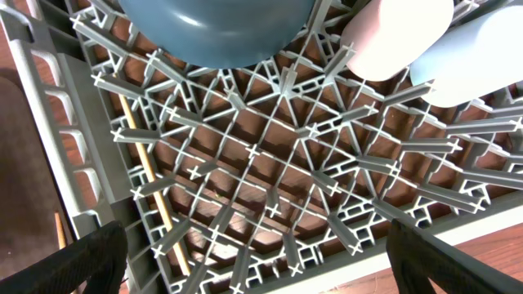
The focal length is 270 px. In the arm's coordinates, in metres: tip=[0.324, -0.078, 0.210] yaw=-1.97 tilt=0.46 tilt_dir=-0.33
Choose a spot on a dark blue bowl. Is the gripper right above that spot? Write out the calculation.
Dark blue bowl: at (222, 33)
Spot straight below the gripper: (265, 181)
Error right in the image ≈ -0.035 m
Error up in the image ≈ 0.133 m
Image right, in the arm's axes = (cos(yaw), sin(yaw)) = (cos(-1.97), sin(-1.97)) = (-0.389, -0.921)
Image up, in the arm's axes = (-sin(yaw), cos(yaw)) = (0.921, -0.389)
Move = error right × image right + error up × image up = -0.035 × (-0.389, -0.921) + 0.133 × (0.921, -0.389) = (0.136, -0.020) m
Goal = tip + move = (0.324, -0.078) + (0.136, -0.020) = (0.460, -0.098) m
Distance to move = √(0.136² + (-0.020)²) = 0.137 m
Lined up (within 0.02 m)? 0.137 ≥ 0.02, so no
